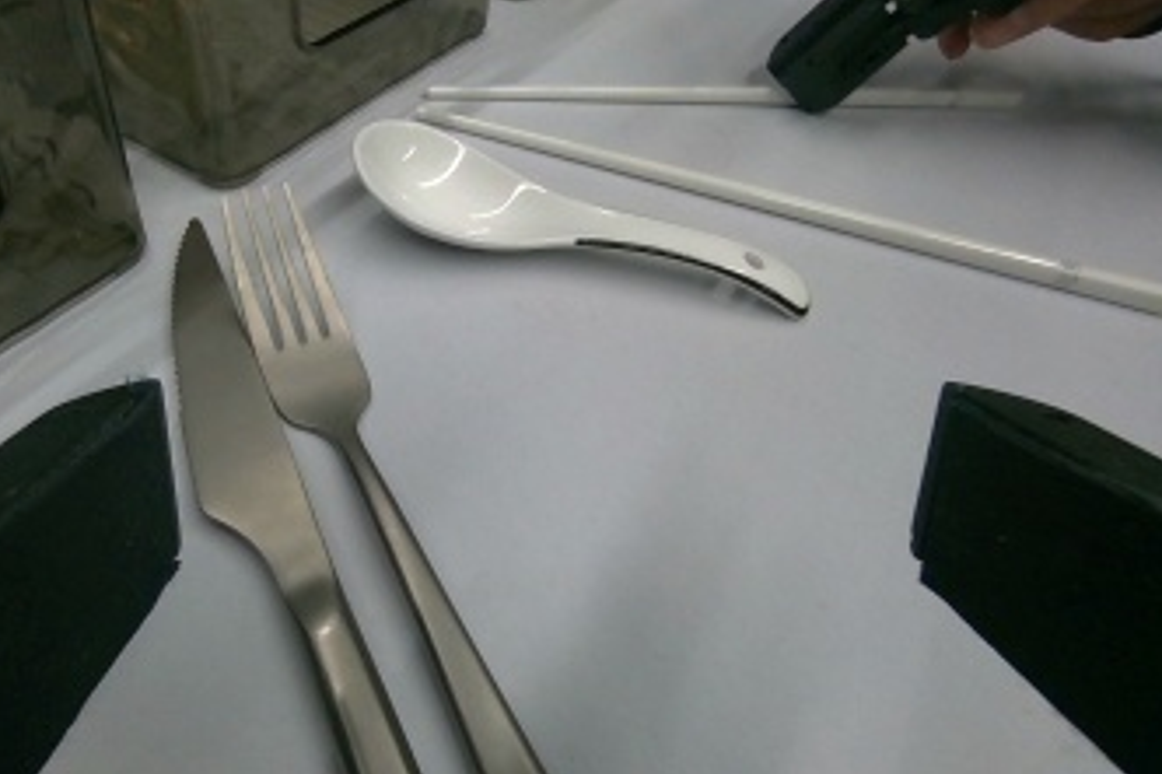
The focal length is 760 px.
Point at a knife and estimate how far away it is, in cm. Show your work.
Pixel: (243, 464)
Opposite edges: (228, 527), (306, 496)
Apparent size = √((306 − 228)² + (527 − 496)²) = 84 px
Actual size ≈ 1.7 cm
Distance = focal length × actual size ÷ apparent size = 760 × 1.7 ÷ 84 = 15.4 cm
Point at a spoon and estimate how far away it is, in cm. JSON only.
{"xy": [446, 190], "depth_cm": 22.0}
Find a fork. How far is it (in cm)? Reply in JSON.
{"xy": [302, 344], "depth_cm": 18.9}
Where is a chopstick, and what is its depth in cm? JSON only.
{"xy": [1128, 292], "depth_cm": 23.3}
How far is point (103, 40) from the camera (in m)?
0.215
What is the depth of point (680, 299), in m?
0.217
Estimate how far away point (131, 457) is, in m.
0.079
